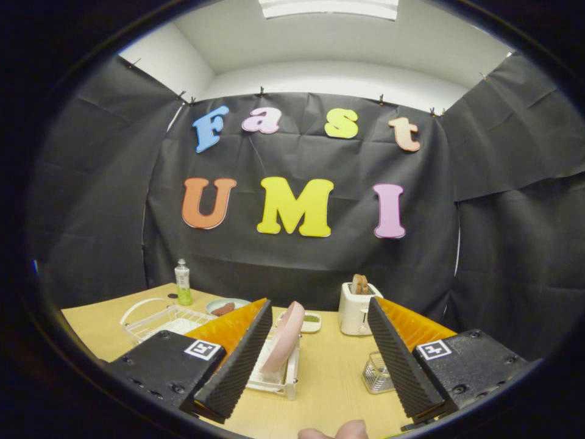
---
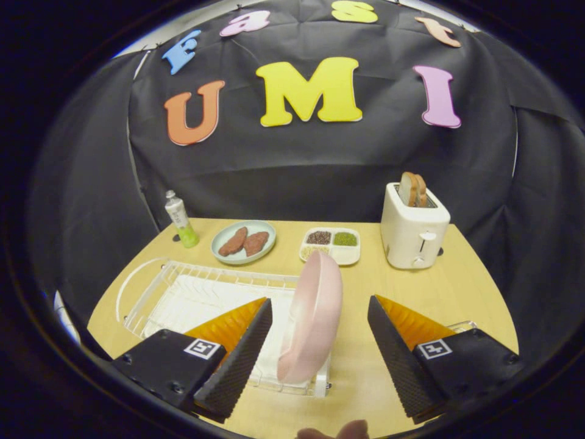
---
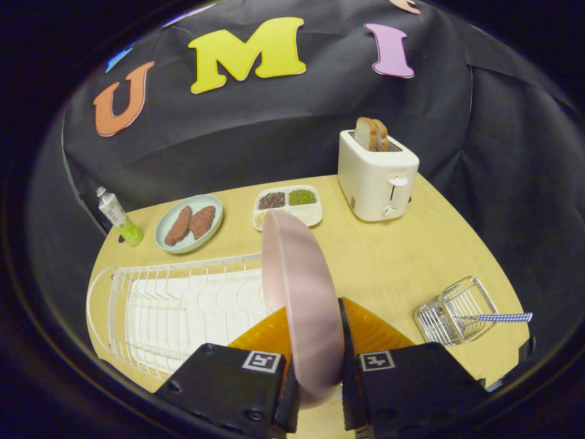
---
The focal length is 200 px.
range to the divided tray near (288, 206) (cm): 50
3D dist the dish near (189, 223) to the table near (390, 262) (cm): 50
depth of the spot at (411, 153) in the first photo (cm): 90
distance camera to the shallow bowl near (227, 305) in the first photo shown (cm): 69
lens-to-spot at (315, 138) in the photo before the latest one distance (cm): 61
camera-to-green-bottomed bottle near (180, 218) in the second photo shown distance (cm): 55
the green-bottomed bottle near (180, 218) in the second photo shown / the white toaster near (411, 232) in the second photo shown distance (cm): 64
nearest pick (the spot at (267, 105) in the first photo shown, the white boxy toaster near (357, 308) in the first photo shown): white boxy toaster near (357, 308) in the first photo shown
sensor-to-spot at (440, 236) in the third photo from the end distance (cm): 81
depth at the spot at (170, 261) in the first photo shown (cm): 94
